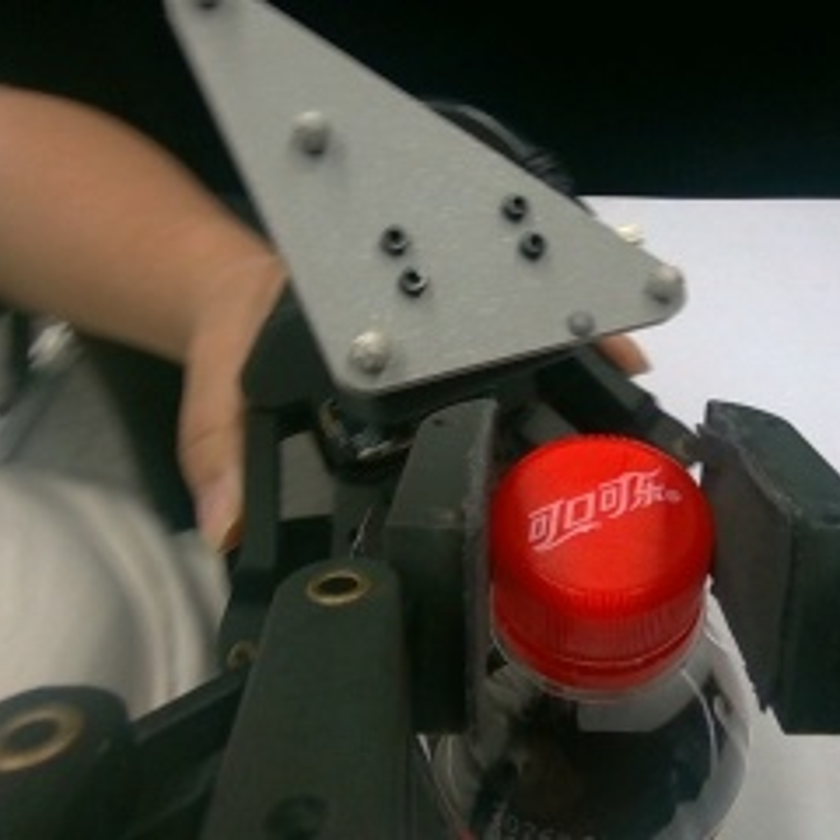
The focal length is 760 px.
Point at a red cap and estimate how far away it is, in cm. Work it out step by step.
Pixel: (600, 516)
Opposite edges: (602, 439), (602, 687)
Apparent size = 687 − 439 = 248 px
Real size ≈ 3.4 cm
Distance from the camera = focal length × real size ÷ apparent size = 760 × 3.4 ÷ 248 = 10.4 cm
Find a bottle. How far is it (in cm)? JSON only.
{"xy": [600, 750], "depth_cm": 10.9}
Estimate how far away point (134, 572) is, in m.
0.35
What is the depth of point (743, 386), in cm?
38.8
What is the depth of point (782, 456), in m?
0.09
